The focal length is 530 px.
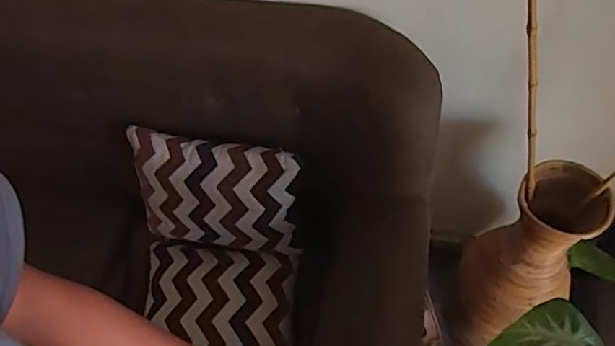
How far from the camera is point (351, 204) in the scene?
3.145ft

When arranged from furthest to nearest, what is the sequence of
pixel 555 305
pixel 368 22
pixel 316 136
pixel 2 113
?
pixel 2 113
pixel 316 136
pixel 368 22
pixel 555 305

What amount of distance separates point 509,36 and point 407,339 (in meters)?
0.552

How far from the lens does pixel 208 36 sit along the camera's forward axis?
0.959 metres

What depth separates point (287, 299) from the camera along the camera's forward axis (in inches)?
42.45

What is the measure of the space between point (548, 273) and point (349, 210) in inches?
16.50

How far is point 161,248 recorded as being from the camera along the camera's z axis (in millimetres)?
1186

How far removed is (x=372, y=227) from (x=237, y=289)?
0.325 meters

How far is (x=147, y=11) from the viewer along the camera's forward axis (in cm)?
98.3

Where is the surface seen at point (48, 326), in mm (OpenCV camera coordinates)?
(-211, 125, 429)

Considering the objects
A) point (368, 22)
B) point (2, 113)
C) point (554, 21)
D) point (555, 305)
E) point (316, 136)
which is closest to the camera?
point (555, 305)

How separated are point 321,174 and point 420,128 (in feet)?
0.668

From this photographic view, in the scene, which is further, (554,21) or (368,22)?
(368,22)

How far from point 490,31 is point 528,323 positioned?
512mm

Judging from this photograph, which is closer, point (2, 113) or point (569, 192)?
point (569, 192)

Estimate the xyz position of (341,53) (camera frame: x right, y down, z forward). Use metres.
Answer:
(0.058, -0.203, 0.896)

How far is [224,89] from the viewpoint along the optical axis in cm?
100.2

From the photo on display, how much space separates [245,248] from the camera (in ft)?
3.671

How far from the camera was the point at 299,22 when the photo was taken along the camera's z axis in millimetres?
905

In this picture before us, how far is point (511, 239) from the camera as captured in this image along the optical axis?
1047mm

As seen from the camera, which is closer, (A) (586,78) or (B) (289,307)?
(A) (586,78)

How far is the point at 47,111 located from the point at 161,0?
1.278 ft

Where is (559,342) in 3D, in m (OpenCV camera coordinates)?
(0.295, 0.199, 0.617)
